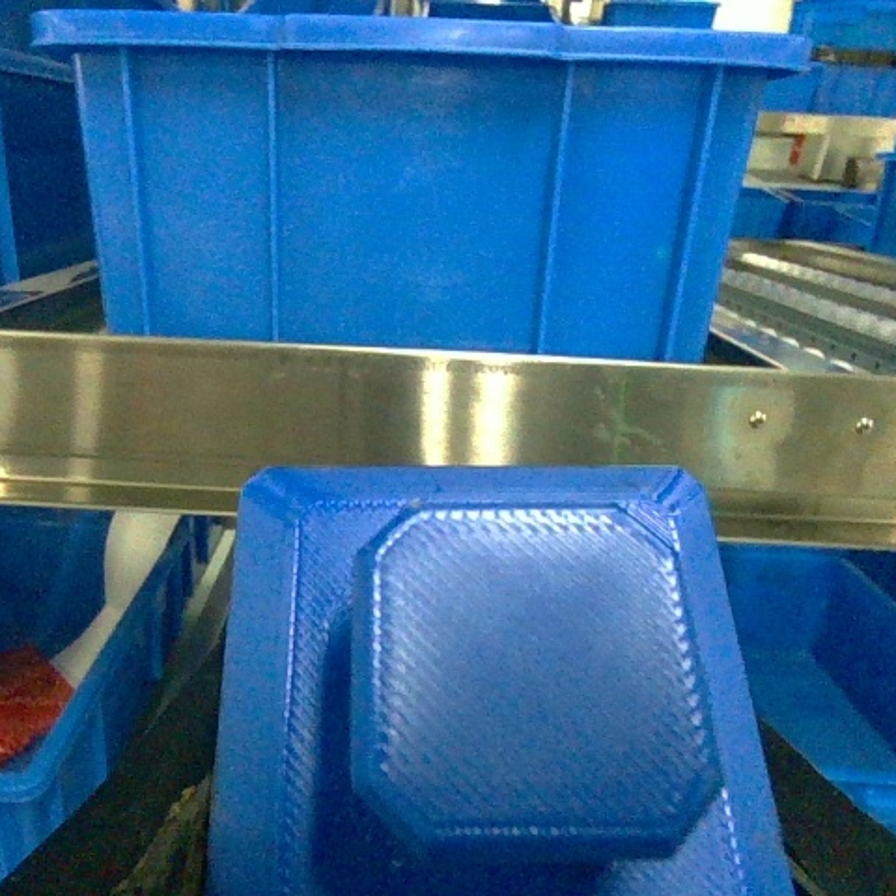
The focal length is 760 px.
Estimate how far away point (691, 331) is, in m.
0.379
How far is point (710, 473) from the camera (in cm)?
39.5
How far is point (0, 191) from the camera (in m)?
0.488
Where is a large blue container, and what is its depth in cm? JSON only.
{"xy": [484, 695], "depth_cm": 6.0}
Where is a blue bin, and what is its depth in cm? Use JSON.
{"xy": [854, 682], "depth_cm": 98.9}
